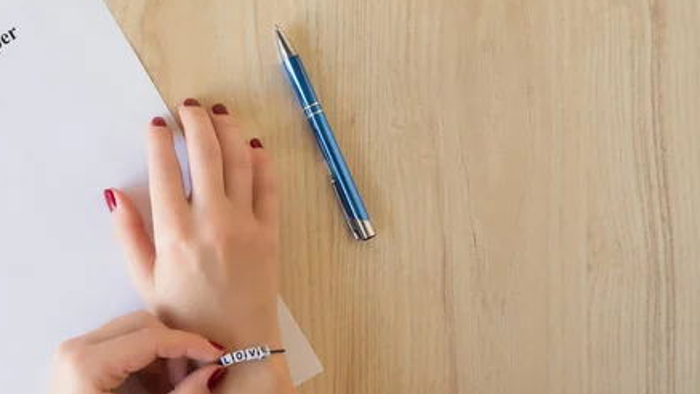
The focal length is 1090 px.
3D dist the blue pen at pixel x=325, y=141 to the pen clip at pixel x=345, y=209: 42 millimetres
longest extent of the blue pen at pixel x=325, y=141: 138 millimetres
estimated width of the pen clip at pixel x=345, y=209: 5 millimetres
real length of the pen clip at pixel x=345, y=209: 42 millimetres
